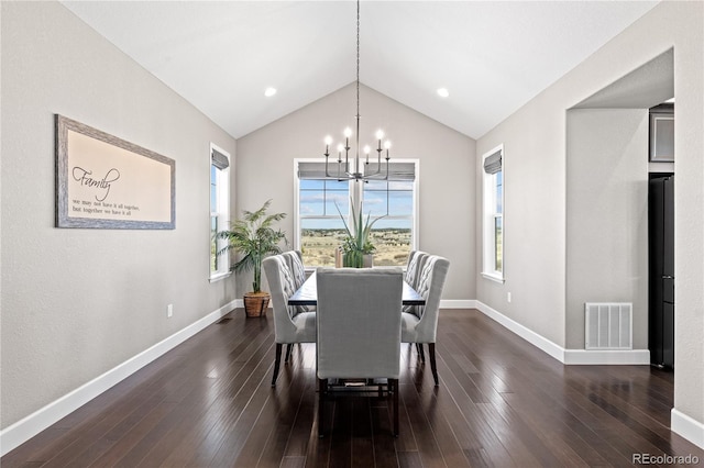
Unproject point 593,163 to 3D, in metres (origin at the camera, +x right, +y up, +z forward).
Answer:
(2.16, 0.63, 3.83)

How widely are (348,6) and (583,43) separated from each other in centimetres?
226

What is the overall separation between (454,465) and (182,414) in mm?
1698

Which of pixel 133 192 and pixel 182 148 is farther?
pixel 182 148

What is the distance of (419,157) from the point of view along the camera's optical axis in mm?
6465

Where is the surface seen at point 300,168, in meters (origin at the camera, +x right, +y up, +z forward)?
(-0.77, 0.98, 6.43)

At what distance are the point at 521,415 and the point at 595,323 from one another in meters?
1.59

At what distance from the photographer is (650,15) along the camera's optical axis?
2.75 metres

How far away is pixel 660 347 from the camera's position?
3.69m

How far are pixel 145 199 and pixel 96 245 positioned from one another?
773 mm

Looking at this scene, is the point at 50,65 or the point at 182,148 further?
the point at 182,148

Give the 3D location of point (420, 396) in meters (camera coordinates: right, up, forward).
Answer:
(0.49, -1.16, 3.05)

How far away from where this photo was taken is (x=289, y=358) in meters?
3.94

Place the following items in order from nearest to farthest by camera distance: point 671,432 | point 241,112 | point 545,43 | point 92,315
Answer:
point 671,432 < point 92,315 < point 545,43 < point 241,112

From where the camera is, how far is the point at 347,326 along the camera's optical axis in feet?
8.25

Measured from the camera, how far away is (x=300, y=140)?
6.44 m

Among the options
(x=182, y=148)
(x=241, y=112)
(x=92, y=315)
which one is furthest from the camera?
(x=241, y=112)

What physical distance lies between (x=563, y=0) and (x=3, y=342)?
4061 mm

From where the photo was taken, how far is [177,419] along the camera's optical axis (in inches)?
104

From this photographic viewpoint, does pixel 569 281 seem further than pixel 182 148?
No

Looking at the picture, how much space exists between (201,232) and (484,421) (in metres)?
3.85

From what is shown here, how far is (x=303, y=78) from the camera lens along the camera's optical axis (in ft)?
18.0

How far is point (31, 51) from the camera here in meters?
2.43
